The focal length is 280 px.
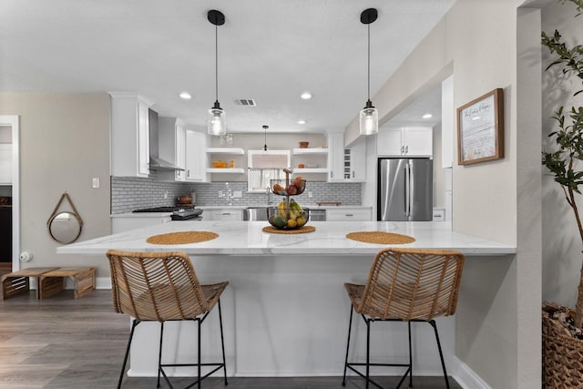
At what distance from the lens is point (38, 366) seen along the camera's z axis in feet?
6.32

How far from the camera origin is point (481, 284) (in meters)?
1.58

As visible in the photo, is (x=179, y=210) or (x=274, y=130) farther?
(x=274, y=130)

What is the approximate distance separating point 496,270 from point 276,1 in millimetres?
2029

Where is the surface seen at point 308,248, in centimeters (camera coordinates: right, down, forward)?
(8, 26, 135)

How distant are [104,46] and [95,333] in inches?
94.4

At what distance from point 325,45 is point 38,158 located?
3.64 m

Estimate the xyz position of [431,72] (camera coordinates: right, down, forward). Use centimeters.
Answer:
(105, -91, 210)

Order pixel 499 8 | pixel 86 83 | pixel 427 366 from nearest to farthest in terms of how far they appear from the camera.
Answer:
pixel 499 8
pixel 427 366
pixel 86 83

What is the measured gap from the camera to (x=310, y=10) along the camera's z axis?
6.13 ft

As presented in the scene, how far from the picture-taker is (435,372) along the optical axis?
181cm

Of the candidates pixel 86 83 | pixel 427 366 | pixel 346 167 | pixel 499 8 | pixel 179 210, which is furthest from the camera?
pixel 346 167

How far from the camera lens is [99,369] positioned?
1.88 meters

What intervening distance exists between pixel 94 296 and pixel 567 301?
13.6 feet

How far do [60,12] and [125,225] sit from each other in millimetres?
2333

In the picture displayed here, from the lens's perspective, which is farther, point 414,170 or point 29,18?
point 414,170

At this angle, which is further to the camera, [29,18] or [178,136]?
[178,136]

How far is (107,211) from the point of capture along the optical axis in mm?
3455

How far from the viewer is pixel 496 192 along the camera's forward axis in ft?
4.72

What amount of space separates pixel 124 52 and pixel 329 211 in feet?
12.1

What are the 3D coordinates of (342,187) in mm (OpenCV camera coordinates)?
(1035, -147, 5621)

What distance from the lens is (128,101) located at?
3.48 metres

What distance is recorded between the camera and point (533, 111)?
1.32 m
